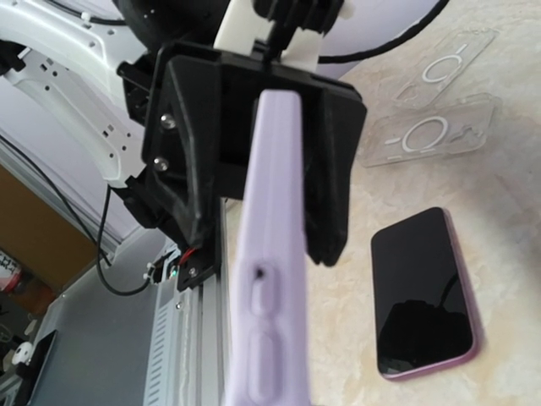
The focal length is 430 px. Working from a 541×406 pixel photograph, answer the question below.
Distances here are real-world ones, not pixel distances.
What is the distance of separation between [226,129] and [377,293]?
0.668ft

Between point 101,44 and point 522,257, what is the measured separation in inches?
13.91

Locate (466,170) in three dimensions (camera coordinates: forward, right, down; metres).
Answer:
(0.367, 0.180, -0.030)

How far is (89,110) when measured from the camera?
47.9 cm

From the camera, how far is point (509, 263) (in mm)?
278

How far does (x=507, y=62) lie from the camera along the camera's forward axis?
0.427m

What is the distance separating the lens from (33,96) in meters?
0.444

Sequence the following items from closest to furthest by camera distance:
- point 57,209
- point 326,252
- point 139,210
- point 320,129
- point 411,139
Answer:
point 326,252
point 320,129
point 411,139
point 139,210
point 57,209

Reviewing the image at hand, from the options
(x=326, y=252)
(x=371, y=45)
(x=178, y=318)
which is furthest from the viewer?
(x=371, y=45)

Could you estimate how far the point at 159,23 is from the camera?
0.242 m

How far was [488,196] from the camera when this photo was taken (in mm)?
331

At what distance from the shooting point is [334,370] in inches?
12.57

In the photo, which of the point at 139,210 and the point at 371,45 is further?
the point at 371,45

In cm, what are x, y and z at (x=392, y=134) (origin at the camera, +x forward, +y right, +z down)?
(48.6, 14.7, -8.0)

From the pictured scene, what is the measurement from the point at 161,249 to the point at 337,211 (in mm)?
581

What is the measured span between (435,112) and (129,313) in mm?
502

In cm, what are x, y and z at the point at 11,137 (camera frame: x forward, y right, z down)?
(74.1, -48.3, -12.5)

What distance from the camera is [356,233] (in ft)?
1.356

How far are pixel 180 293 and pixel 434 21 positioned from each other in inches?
21.75

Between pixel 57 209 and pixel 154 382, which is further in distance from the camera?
pixel 57 209

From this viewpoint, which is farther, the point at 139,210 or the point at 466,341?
the point at 139,210

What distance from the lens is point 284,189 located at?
0.087m

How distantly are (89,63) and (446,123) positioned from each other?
0.351m
